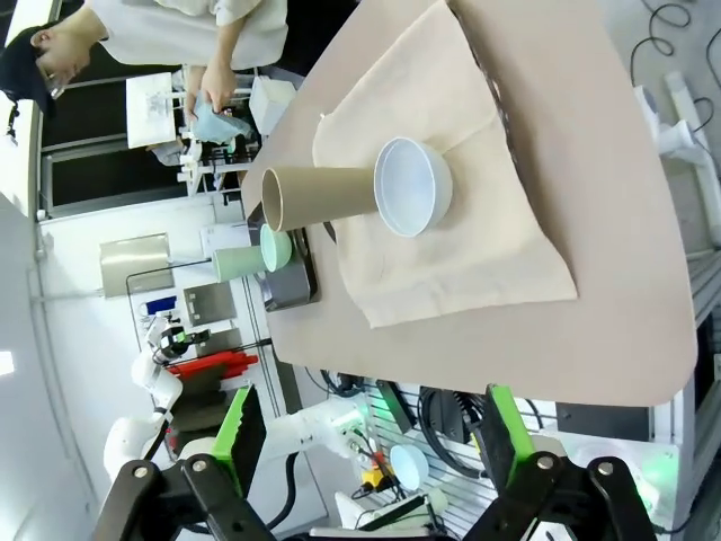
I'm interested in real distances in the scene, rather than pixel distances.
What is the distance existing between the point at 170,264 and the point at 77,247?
3.640ft

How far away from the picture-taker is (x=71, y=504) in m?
2.814

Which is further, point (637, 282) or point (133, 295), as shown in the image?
point (133, 295)

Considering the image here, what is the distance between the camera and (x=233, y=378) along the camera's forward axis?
438.2cm

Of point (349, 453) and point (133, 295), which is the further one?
point (133, 295)

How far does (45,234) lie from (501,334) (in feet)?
15.637

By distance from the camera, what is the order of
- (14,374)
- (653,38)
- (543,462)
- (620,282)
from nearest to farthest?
1. (543,462)
2. (620,282)
3. (653,38)
4. (14,374)

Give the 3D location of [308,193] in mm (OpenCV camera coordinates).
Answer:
(-67, -108, 503)

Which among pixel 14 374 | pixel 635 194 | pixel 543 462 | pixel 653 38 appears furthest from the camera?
pixel 14 374

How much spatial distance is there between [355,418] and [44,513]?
3263 millimetres

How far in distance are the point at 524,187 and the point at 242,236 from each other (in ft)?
14.398

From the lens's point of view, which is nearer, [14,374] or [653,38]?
[653,38]

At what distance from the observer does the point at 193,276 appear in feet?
13.731

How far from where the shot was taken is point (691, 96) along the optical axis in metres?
0.754

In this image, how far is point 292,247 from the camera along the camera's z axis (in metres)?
0.936

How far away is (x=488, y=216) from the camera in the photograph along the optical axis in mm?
410

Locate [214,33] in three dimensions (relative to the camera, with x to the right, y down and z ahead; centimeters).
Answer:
(-34.5, -57.7, 79.8)

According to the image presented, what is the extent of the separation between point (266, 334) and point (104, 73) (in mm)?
3817

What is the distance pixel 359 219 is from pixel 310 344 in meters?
0.438

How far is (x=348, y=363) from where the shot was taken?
81.3cm

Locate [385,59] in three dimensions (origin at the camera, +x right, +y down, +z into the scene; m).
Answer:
(0.032, -0.285, 0.478)

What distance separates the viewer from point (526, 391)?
16.55 inches

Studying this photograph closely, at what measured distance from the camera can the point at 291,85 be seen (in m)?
2.852
